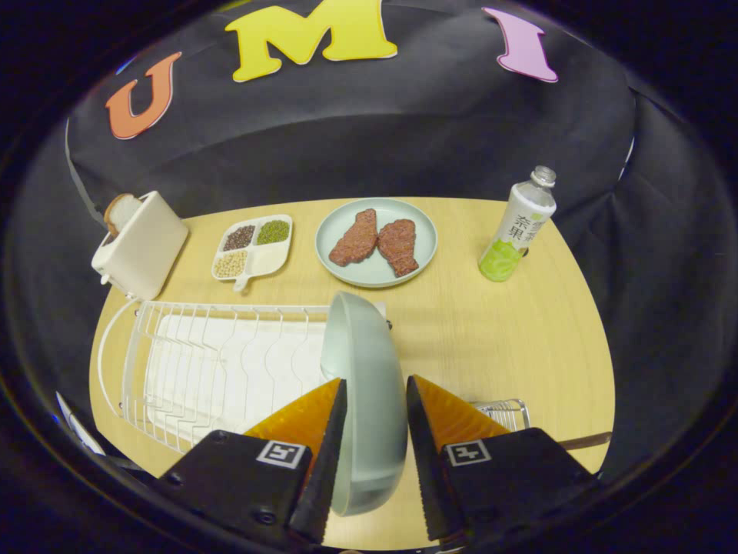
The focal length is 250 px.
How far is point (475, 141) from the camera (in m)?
0.46
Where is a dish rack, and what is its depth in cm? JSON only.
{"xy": [221, 358], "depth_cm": 30.2}
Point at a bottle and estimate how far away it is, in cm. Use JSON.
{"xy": [529, 210], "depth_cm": 23.9}
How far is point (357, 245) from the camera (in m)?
0.42
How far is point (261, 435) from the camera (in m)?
0.07
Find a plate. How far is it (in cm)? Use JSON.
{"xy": [368, 274], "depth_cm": 39.4}
